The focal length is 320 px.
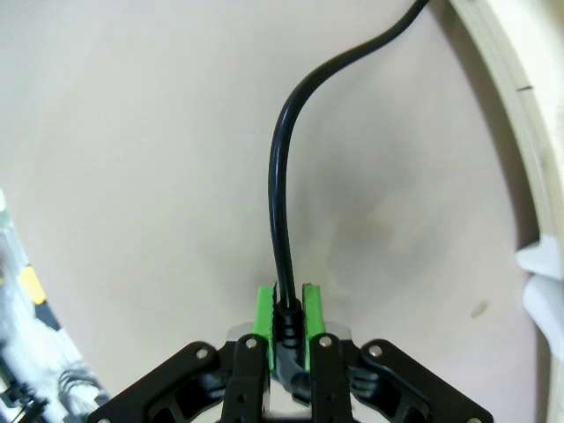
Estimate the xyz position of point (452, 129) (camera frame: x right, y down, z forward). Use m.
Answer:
(0.108, -0.057, 0.178)

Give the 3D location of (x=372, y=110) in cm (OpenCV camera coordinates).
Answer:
(5.5, -6.7, 18.3)

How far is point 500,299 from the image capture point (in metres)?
0.198

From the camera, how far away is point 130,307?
0.235 metres

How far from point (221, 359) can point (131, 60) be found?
0.207 metres

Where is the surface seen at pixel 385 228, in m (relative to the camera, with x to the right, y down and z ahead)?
(0.066, 0.006, 0.198)

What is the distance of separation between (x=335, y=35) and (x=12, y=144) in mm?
298

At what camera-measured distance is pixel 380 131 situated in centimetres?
18.5

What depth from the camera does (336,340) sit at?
10.2 cm

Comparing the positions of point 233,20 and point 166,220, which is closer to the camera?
point 233,20

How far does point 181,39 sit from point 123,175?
0.105 meters

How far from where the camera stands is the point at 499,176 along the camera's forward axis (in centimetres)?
18.0

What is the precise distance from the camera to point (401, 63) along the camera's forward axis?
0.174 m

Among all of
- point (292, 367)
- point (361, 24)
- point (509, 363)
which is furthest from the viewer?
point (509, 363)

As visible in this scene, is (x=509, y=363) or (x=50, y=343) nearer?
(x=509, y=363)

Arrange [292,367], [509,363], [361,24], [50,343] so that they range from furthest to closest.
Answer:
1. [50,343]
2. [509,363]
3. [361,24]
4. [292,367]

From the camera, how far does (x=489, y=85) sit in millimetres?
167

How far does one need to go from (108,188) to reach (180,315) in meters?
0.111

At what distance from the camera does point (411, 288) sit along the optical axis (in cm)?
20.4

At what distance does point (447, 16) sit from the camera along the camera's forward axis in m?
0.161

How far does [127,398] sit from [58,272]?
0.229m

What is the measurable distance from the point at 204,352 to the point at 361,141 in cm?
14.9

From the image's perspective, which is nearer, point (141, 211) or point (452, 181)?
point (452, 181)
